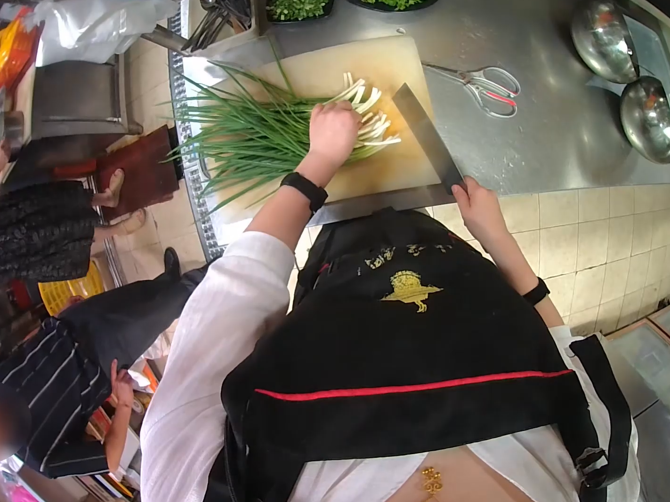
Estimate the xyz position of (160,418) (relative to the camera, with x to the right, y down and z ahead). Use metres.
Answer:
(-0.128, 0.119, 0.153)

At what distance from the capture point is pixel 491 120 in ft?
1.484

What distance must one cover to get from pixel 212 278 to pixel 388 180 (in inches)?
13.49

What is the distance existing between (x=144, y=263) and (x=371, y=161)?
149.8 cm

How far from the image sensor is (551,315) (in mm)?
325

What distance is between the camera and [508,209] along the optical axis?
3.796ft

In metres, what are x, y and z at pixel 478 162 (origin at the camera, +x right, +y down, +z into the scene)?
(0.271, -0.171, 0.483)

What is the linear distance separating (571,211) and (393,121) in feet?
4.075

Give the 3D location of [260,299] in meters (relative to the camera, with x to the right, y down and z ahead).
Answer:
(-0.079, 0.051, 0.295)

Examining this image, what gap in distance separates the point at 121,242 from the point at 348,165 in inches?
63.72

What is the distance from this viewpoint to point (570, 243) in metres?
1.131

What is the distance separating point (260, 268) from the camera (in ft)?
1.057

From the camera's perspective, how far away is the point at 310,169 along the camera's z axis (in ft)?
1.261

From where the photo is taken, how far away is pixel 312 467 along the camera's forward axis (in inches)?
4.92

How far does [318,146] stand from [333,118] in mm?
49

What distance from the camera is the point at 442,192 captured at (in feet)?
1.668

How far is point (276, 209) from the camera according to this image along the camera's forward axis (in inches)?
14.63
